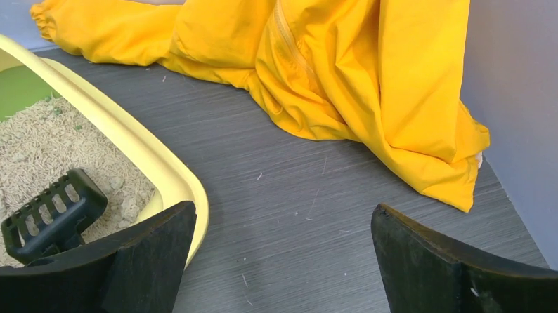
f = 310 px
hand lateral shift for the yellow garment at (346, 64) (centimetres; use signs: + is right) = 8
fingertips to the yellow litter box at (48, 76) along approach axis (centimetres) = 18
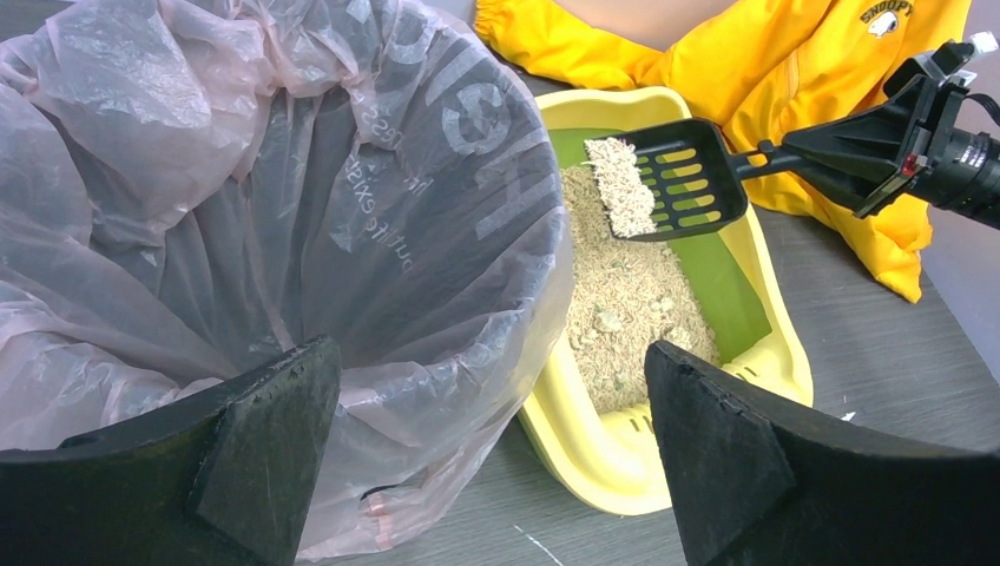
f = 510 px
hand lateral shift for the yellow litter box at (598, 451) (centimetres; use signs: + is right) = 7
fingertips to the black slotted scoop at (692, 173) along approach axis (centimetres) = 26
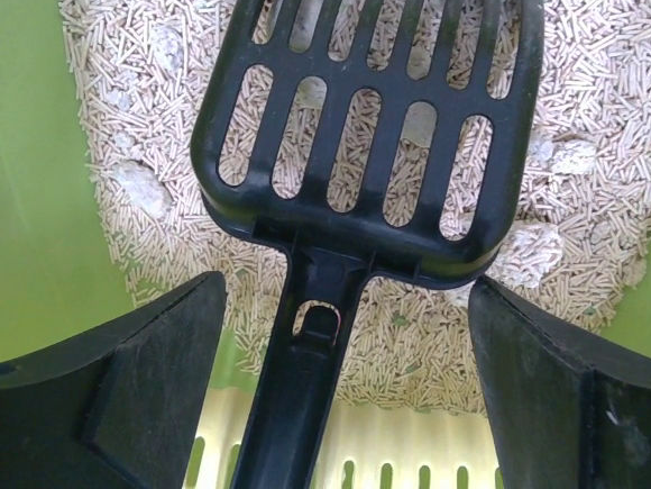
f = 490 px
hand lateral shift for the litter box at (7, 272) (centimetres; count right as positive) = -12
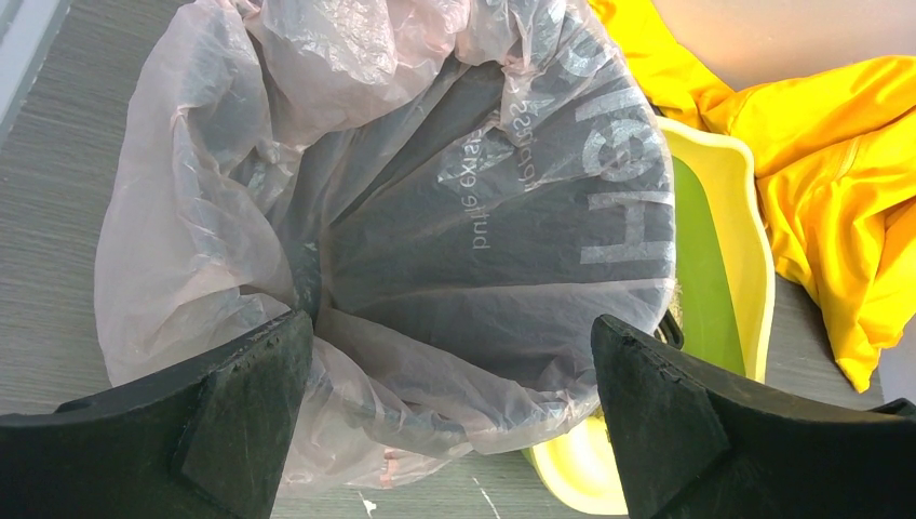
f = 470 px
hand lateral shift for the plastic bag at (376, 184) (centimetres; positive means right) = -5
